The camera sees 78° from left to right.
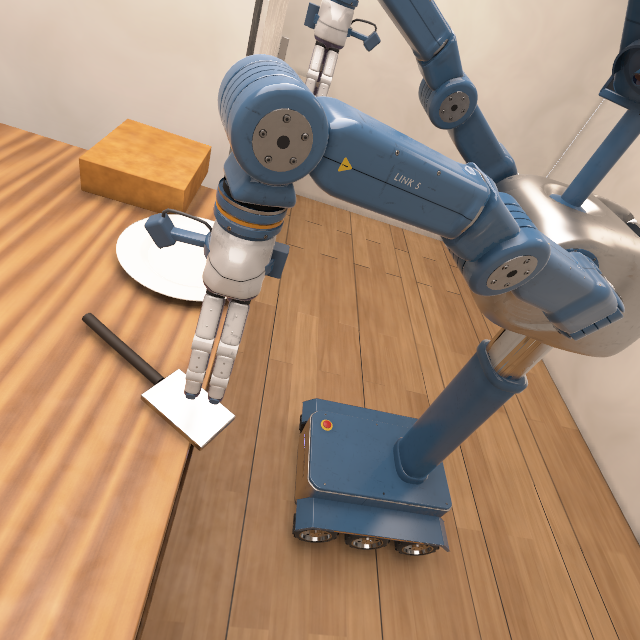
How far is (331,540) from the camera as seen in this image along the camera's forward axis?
149.4 cm

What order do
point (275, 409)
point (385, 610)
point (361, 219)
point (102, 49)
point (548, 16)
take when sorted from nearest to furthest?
point (102, 49) → point (385, 610) → point (275, 409) → point (548, 16) → point (361, 219)

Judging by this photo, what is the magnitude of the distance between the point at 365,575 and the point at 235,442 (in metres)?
0.70

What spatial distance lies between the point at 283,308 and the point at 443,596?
1.55m

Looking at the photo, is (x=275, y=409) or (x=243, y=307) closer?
(x=243, y=307)

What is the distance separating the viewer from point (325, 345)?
222.7 cm

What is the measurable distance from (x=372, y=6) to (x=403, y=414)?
256.8 cm

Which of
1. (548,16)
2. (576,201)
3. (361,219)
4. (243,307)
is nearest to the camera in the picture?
(243,307)

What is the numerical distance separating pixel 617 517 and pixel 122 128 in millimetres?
2696

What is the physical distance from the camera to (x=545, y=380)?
267.5 centimetres

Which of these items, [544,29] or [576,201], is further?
[544,29]

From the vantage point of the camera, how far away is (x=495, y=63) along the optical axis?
9.035 feet

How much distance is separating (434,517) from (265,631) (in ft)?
2.24

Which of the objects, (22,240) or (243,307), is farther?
(22,240)

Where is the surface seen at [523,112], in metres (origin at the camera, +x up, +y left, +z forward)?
(1.553, -1.523, 2.961)

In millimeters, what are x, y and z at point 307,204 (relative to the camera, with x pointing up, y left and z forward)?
(983, 106, 3367)

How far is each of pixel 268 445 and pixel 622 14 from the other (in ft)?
11.28

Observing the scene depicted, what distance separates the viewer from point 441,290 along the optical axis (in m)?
3.07

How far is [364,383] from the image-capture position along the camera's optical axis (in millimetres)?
2118

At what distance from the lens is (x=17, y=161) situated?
802 millimetres

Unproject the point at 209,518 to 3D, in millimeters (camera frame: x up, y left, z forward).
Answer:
(-709, 395, 1413)

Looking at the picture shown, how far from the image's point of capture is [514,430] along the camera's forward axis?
2236 mm

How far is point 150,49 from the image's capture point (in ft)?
3.33
